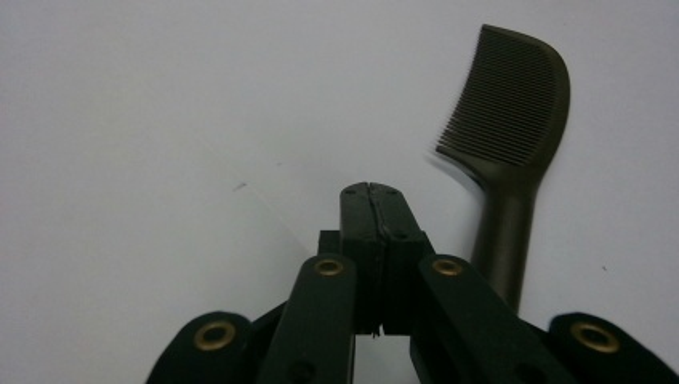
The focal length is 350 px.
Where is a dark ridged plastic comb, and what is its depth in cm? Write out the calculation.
Pixel: (500, 138)
Endpoints: (436, 149), (541, 176)
Apparent span = √((541 - 436)² + (176 - 149)²) = 108 px
Actual span ≈ 4.8 cm
Depth = focal length · actual span / apparent span = 350 · 4.8 / 108 = 15.6 cm
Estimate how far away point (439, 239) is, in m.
0.142
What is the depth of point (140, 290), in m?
0.124
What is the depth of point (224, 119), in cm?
16.1
